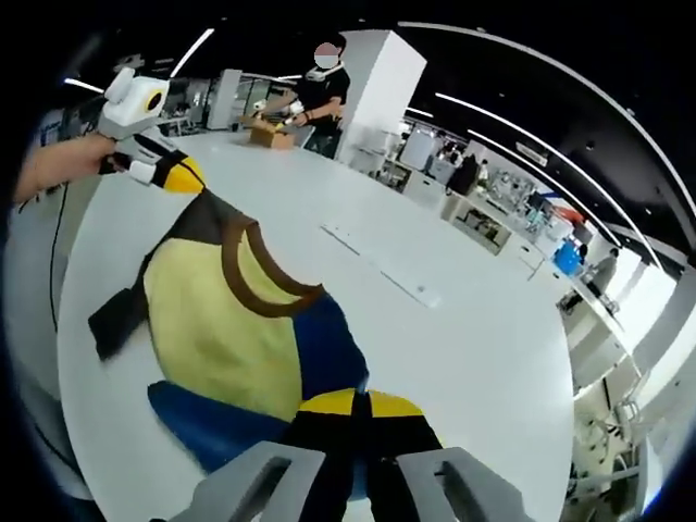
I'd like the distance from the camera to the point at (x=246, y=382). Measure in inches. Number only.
6.9
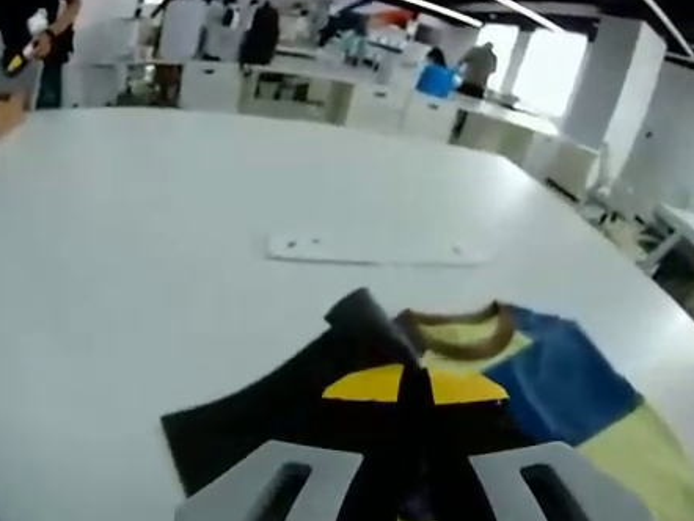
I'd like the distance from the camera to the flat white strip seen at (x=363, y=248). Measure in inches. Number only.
16.9
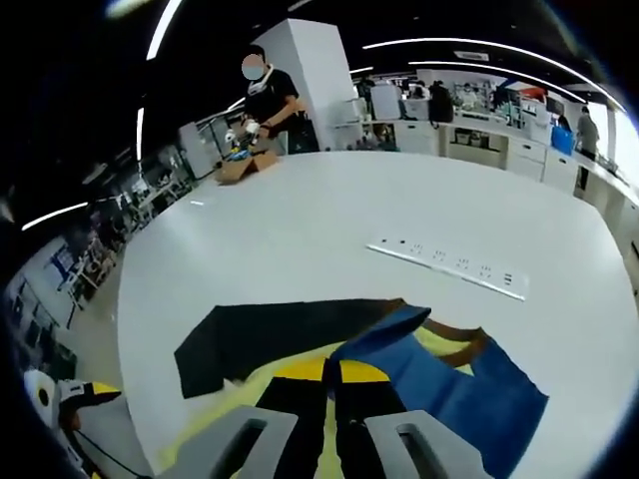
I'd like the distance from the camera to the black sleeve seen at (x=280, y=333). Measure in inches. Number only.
10.9
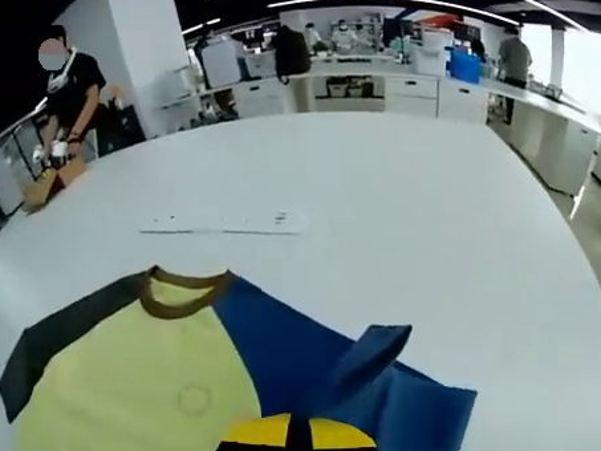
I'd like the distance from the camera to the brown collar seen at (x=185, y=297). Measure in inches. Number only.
11.5
